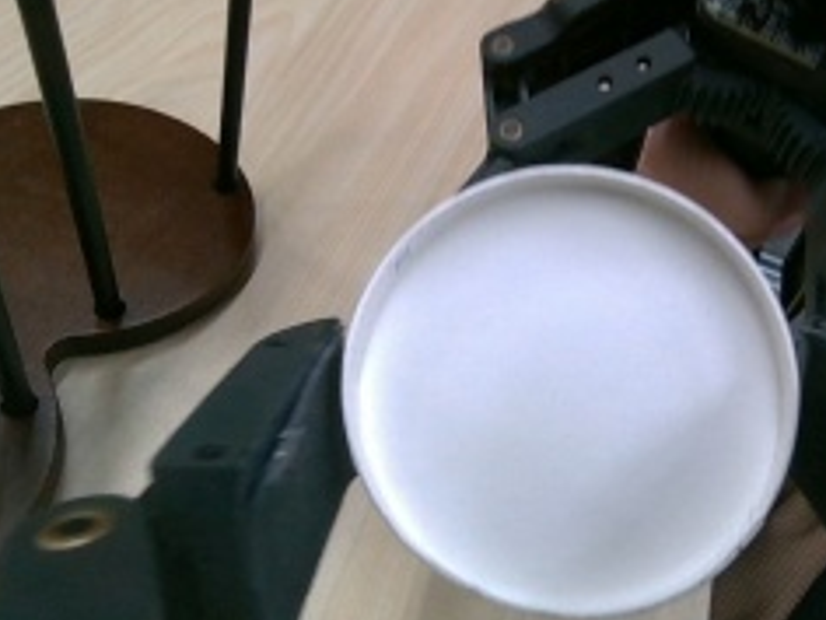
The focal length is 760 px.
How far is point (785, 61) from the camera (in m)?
0.160
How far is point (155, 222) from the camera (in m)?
0.248
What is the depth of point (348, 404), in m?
0.094
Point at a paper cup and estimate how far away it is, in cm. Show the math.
Position in the image: (568, 376)
Edge pixels: (412, 232), (733, 554)
Apparent size = sqrt((733 - 412)**2 + (554 - 232)**2) = 455 px
Actual size ~ 5.5 cm
Distance = focal length * actual size / apparent size = 760 * 5.5 / 455 = 9.2 cm
